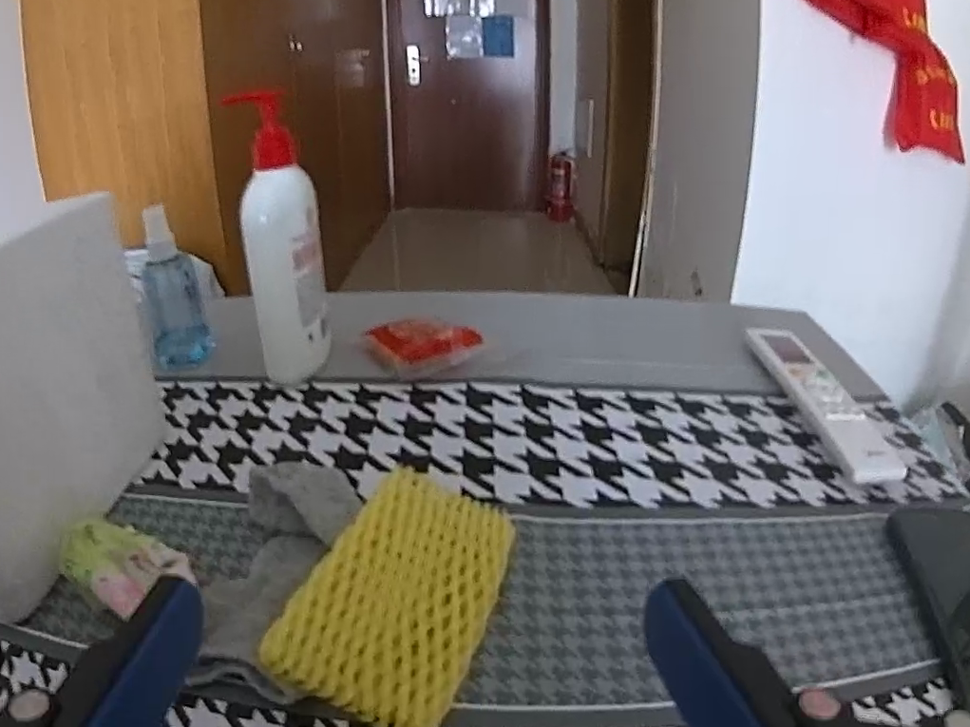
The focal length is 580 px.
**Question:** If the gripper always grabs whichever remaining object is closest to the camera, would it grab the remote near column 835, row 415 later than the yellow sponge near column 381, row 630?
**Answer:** Yes

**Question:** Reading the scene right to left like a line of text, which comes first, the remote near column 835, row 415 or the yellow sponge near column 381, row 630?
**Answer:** The remote

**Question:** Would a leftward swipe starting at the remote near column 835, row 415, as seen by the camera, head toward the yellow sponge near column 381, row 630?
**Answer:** Yes

